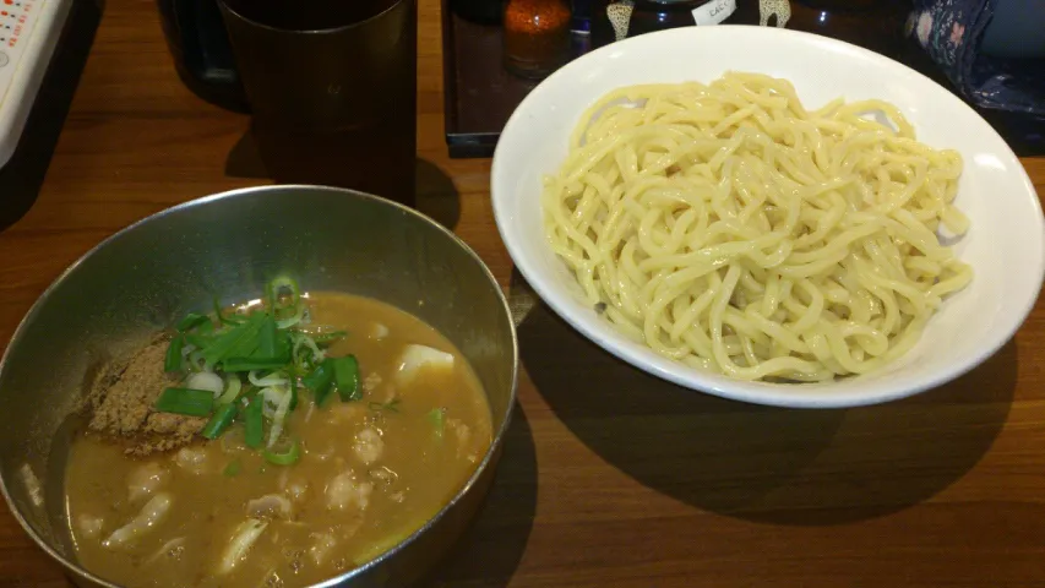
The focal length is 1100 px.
### What's the spatial distance between the thick yellow noodle seen at (756, 227) and the brown powder mound seen at (136, 404) (inches)? Write numbers in words.
ten inches

### Can you estimate how long the thick yellow noodle seen at (756, 227) is (inches)? Write numbers in words.
seven inches

### How far does the camera sit from the thick yellow noodle seen at (756, 227) (inches)? Write numbers in words.
eighteen inches

### Please report the distance between the lens and the brown powder mound. Give it in inches. Write numbers in words.
seventeen inches

